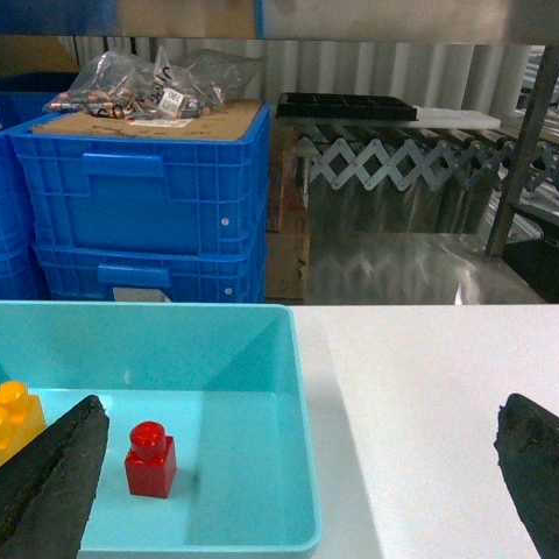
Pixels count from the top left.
(1) need to line up on the red block at (x=150, y=460), how much each way
(in cm)
Solution: left 9 cm; down 22 cm
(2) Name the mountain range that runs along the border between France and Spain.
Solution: The Pyrenees
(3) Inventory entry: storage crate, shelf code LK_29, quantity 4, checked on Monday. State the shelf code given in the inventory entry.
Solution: LK_29
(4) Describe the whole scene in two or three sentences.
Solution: A turquoise tray on a white surface holds a small red block with a rounded knob and part of a yellow piece, with dark gripper fingers at both sides of the view. Behind it are stacked blue plastic crates with cardboard and clear plastic bags on top. To the right of the crates are a grey metal lattice and a corrugated light-coloured backdrop.
(5) In which lateral direction, left or right, does the blue box at (x=299, y=383) sit relative to the gripper?
Solution: right
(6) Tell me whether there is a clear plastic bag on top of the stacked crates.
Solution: Yes, clear plastic bags are lying on top of the crates.
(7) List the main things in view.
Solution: Turquoise tray, red block, yellow piece, blue crates, plastic bags, cardboard, metal lattice, gripper fingers
